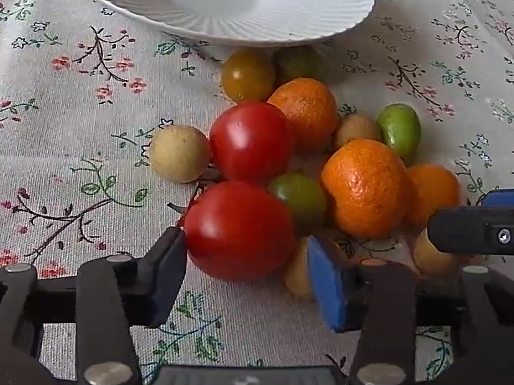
Before the grasp: does the small tan fruit @ (x=178, y=149) fit within a 10 mm grip aperture? no
Between the small tan fruit @ (x=178, y=149) and the red tomato @ (x=240, y=234), how far is it in millimetres? Digits only. 49
